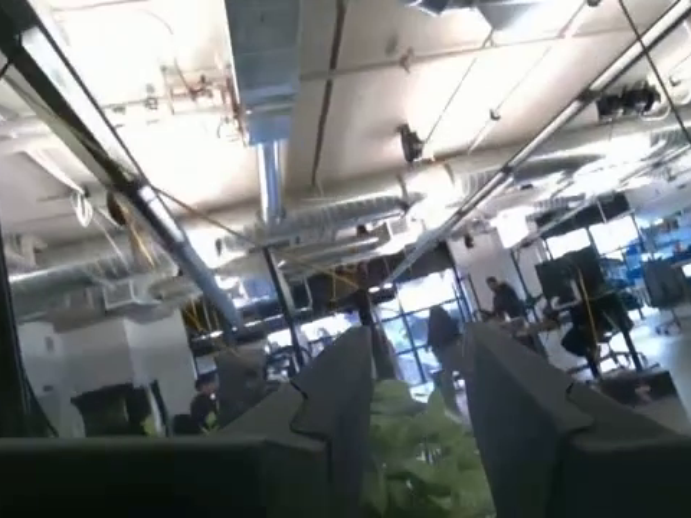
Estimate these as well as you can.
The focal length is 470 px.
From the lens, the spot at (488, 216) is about 524 centimetres away.
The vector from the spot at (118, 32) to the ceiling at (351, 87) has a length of 150 centimetres.
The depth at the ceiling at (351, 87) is 336 centimetres.
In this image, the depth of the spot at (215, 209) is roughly 448 centimetres.
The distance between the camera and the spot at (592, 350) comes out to 449 centimetres.
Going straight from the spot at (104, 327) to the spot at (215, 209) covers 185 centimetres.
